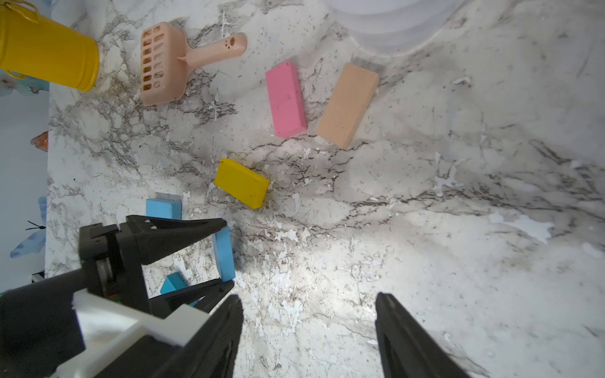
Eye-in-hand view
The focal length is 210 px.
In a left-right mirrored copy of the photo, which side of the yellow block at (x=242, y=183) is the tan wooden block at (x=358, y=82) on, left or right? Return JSON.
Answer: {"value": "left"}
With a horizontal ruler's zero at the left edge of the photo, which has the larger reading, the yellow block at (x=242, y=183) or the tan wooden block at (x=358, y=82)? Return JSON.
Answer: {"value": "the tan wooden block"}
